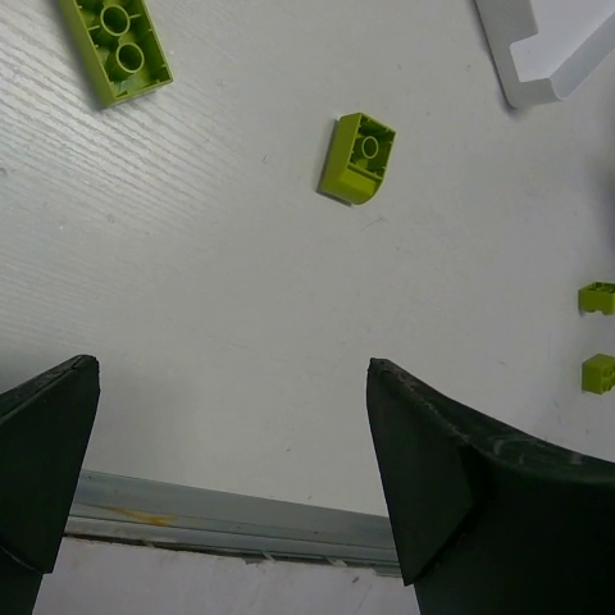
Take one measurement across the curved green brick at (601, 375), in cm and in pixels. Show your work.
Physical span ≈ 4.2 cm
Endpoints: (601, 354), (601, 393)
Span in pixels = 393 - 354 = 39 px
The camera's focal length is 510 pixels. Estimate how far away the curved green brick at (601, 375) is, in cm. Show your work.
Distance = focal length * physical span / span in pixels = 510 * 4.2 / 39 = 54.9 cm
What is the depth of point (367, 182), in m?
0.313
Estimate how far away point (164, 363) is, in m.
0.288
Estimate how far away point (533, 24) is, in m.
0.339
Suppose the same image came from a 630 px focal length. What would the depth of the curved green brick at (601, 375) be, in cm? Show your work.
Distance = focal length * physical span / span in pixels = 630 * 4.2 / 39 = 67.8 cm
